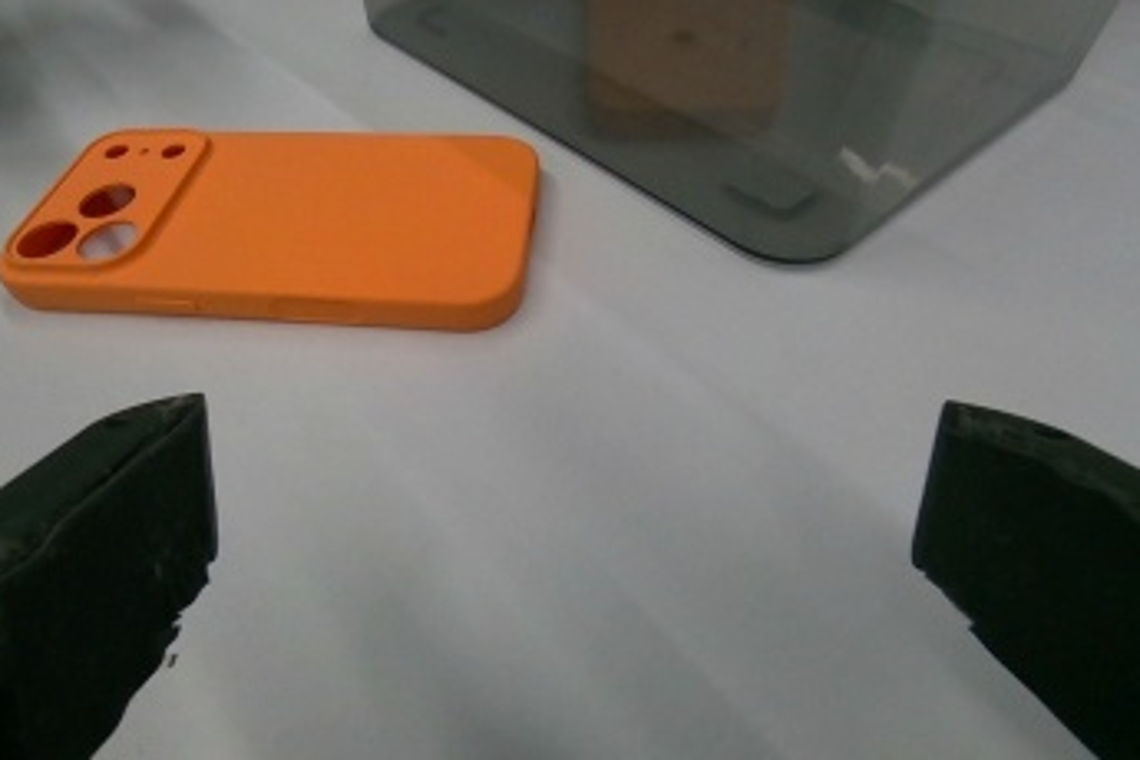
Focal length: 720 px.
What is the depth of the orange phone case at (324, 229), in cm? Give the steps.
Real size ≈ 14.9 cm
Endpoints: (25, 222), (531, 234)
Apparent size = √((531 - 25)² + (234 - 222)²) = 506 px
Depth = focal length × real size / apparent size = 720 × 14.9 / 506 = 21.2 cm
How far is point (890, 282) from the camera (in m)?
0.189
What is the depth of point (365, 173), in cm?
21.8
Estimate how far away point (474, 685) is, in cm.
13.1
